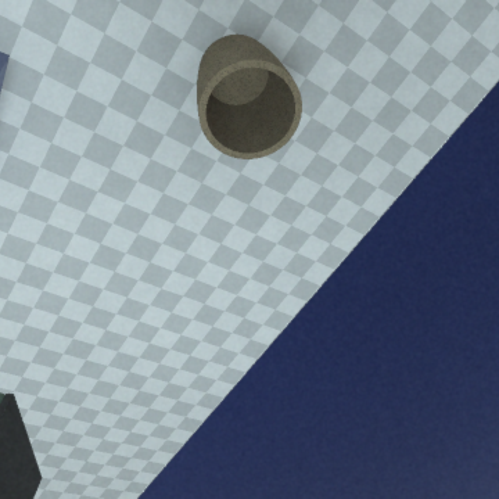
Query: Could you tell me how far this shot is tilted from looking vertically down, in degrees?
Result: 38
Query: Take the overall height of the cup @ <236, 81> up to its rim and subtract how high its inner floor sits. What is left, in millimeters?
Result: 68
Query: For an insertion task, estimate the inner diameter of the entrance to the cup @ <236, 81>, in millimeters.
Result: 57
